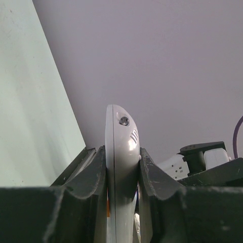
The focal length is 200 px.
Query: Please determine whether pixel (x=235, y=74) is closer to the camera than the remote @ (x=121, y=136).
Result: no
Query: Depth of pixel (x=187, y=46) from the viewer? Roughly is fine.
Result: 73 centimetres
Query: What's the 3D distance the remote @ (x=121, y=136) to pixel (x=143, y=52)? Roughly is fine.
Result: 71 centimetres
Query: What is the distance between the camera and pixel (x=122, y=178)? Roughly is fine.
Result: 11 centimetres
